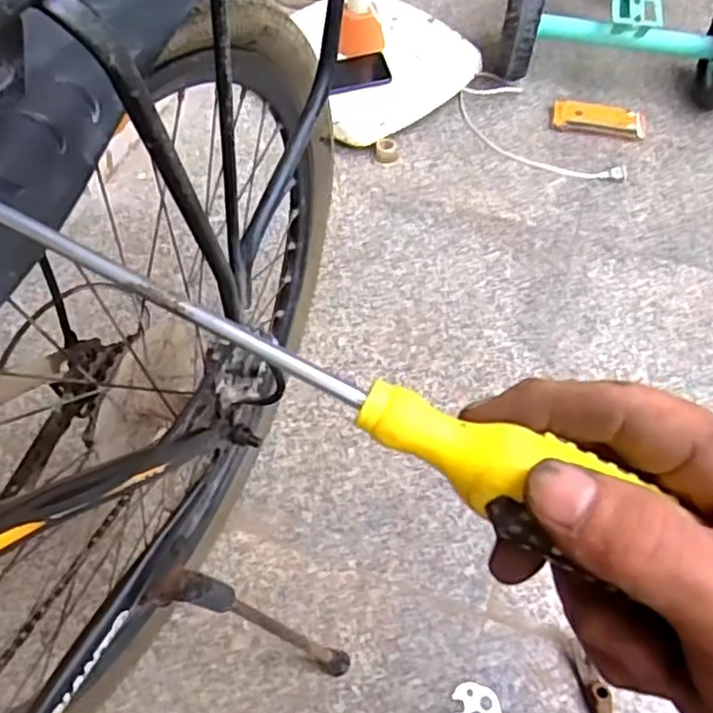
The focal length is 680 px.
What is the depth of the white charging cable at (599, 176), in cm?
121.2
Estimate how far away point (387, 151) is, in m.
1.157
